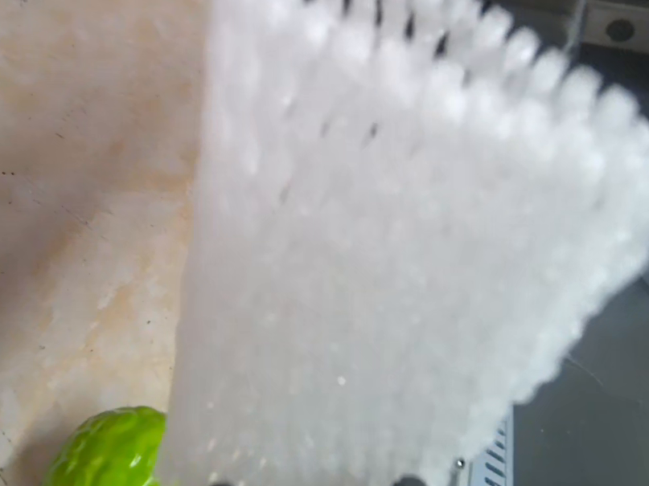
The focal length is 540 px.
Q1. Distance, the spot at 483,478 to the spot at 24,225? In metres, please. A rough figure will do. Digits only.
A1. 0.37

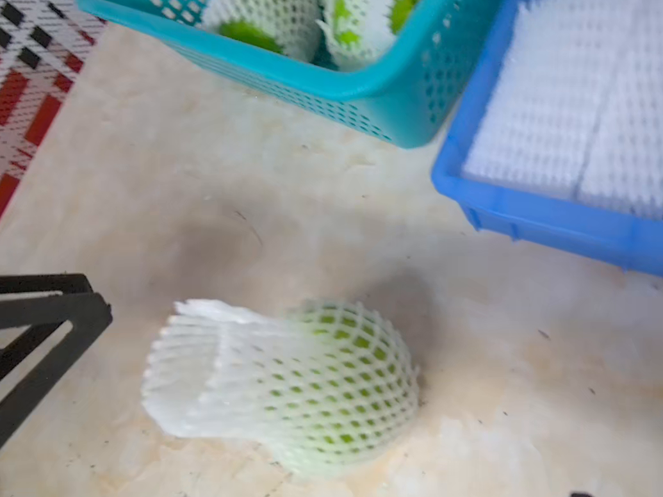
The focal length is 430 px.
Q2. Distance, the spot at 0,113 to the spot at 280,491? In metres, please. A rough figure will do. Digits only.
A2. 0.59

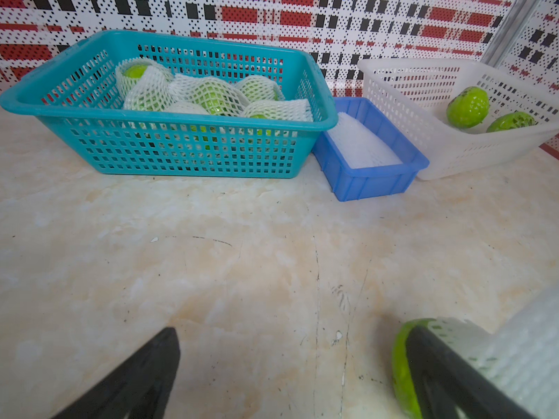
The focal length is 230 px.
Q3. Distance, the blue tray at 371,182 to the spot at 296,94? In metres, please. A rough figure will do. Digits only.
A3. 0.23

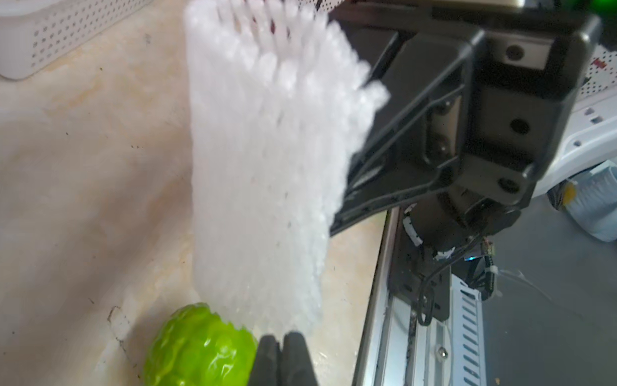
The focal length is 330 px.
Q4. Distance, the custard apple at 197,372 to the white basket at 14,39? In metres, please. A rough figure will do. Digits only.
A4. 0.31

